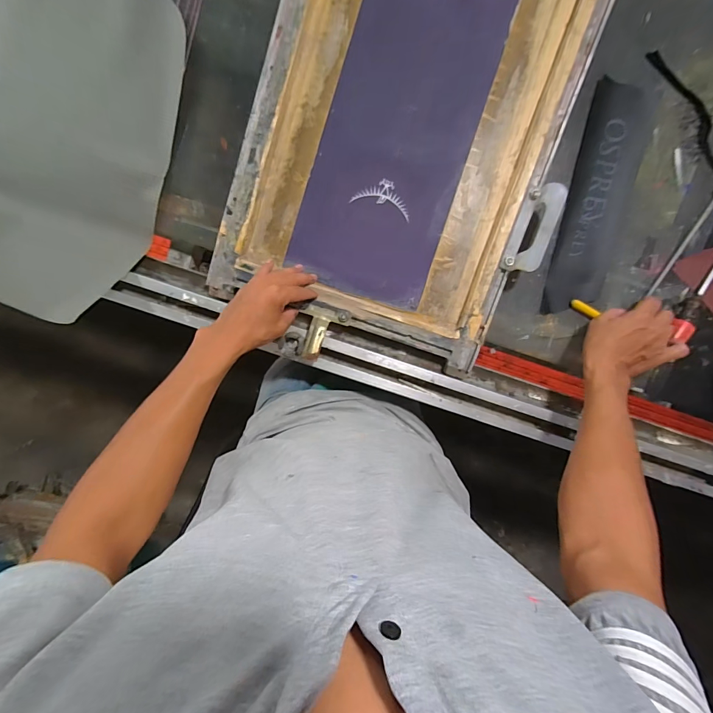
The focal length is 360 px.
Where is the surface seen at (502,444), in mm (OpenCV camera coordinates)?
(651, 392, 1599)

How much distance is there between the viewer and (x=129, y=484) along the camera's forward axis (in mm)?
342

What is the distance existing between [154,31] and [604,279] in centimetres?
73.6

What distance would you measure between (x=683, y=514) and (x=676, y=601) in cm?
44.5

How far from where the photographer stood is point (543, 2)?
50.4 cm

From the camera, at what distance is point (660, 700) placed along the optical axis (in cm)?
21.8

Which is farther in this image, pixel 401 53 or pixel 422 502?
pixel 401 53

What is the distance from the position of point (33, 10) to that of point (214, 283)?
44.3 centimetres

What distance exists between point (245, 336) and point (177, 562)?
26.8cm

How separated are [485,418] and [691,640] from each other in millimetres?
2038

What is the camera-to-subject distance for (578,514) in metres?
0.39

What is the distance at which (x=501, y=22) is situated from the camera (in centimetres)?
50.9

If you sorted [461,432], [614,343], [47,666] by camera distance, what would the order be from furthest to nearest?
1. [461,432]
2. [614,343]
3. [47,666]

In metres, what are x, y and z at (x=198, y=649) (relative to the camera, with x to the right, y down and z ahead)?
(-0.078, 0.144, 0.175)

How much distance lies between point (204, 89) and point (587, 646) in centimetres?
74.5

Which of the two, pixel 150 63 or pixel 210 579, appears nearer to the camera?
pixel 210 579

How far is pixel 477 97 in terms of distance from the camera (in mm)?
525

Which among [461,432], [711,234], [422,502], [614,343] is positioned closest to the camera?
[422,502]

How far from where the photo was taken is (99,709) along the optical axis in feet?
0.51

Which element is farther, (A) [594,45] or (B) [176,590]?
(A) [594,45]

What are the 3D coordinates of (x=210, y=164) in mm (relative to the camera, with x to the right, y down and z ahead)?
(-218, -286, 553)

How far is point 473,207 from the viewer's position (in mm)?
543

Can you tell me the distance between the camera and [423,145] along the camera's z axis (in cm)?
54.0
